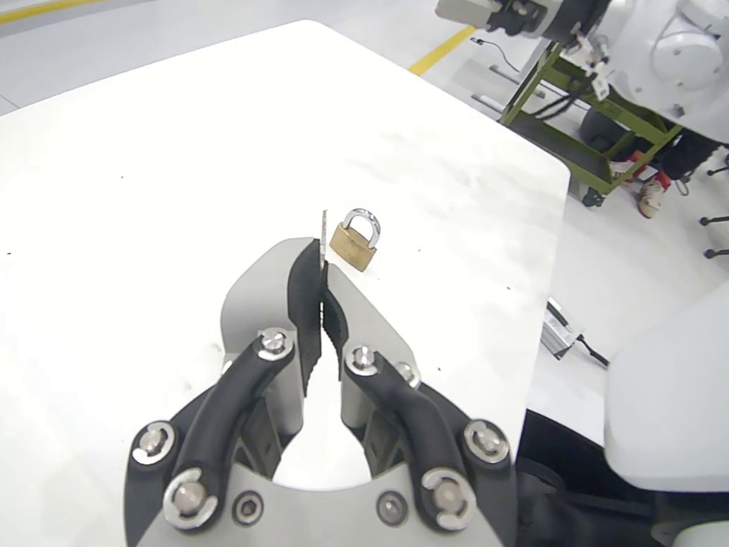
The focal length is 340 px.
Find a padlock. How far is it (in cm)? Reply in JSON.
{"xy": [347, 242], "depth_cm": 32.9}
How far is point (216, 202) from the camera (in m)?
0.342
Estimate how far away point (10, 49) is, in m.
1.306
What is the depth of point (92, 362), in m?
0.230
